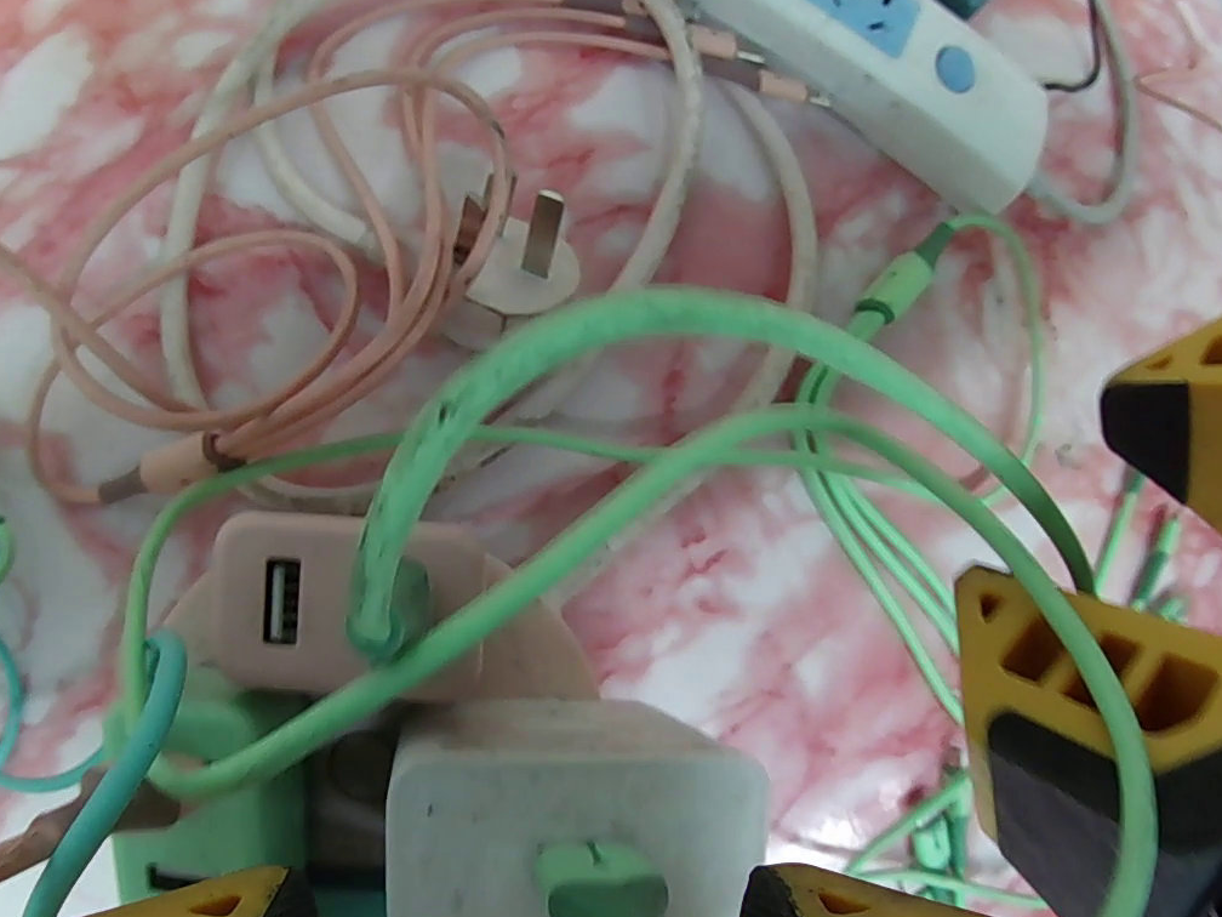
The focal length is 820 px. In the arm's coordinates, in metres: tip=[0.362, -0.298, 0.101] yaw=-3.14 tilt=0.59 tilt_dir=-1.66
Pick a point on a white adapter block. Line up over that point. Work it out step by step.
White adapter block: pixel (491, 780)
Where the gripper would land: (476, 854)
Error right in the picture ≈ 0.002 m
Error up in the picture ≈ 0.010 m
Picture right, in the arm's axes = (cos(yaw), sin(yaw)) = (cos(-3.14), sin(-3.14)) = (-1.000, -0.002)
Picture up, in the arm's axes = (-sin(yaw), cos(yaw)) = (0.002, -1.000)
Move = error right × picture right + error up × picture up = 0.002 × (-1.000, -0.002) + 0.010 × (0.002, -1.000) = (-0.002, -0.010) m
New position = tip + move = (0.362, -0.298) + (-0.002, -0.010) = (0.360, -0.308) m
Length of the move = √((-0.002)² + (-0.010)²) = 0.010 m
Lined up before the move (within 0.02 m)? 0.010 < 0.02, so yes
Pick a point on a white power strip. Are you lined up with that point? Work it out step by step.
White power strip: pixel (901, 69)
Where the gripper would land: (476, 854)
Error right in the picture ≈ 0.117 m
Error up in the picture ≈ 0.175 m
Picture right, in the arm's axes = (cos(yaw), sin(yaw)) = (cos(-3.14), sin(-3.14)) = (-1.000, -0.002)
Picture up, in the arm's axes = (-sin(yaw), cos(yaw)) = (0.002, -1.000)
Move = error right × picture right + error up × picture up = 0.117 × (-1.000, -0.002) + 0.175 × (0.002, -1.000) = (-0.117, -0.175) m
New position = tip + move = (0.362, -0.298) + (-0.117, -0.175) = (0.245, -0.473) m
Length of the move = √((-0.117)² + (-0.175)²) = 0.211 m
Lined up (within 0.02 m)? 0.211 ≥ 0.02, so no
